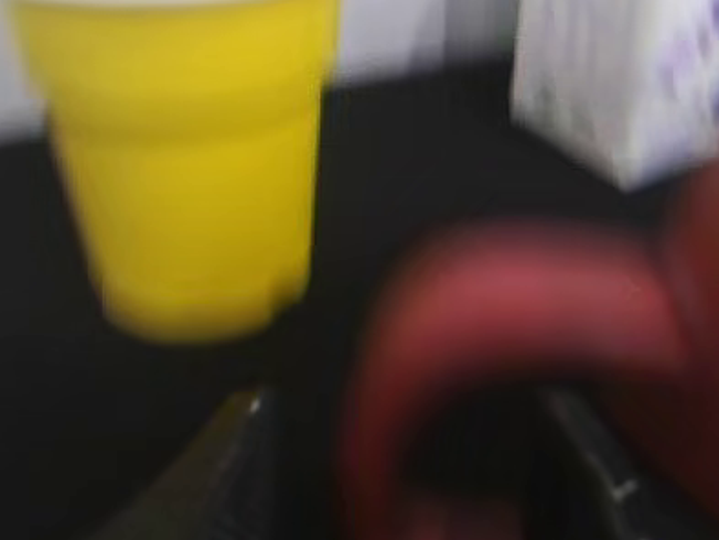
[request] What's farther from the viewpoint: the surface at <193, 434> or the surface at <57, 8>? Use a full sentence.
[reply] Of the surface at <193, 434> and the surface at <57, 8>, the more distant from the viewpoint is the surface at <193, 434>.
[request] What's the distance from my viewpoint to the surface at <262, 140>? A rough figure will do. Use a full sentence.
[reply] The range from the camera to the surface at <262, 140> is 0.16 meters.
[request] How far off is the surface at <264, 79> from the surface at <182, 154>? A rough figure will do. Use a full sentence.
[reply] The straight-line distance between the surface at <182, 154> and the surface at <264, 79> is 0.02 meters.
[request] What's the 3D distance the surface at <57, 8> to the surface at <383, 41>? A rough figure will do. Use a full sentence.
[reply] The vector from the surface at <57, 8> to the surface at <383, 41> has a length of 0.16 meters.
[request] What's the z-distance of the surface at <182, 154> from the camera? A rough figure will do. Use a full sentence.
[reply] Seen from the camera, the surface at <182, 154> lies at a depth of 0.16 meters.
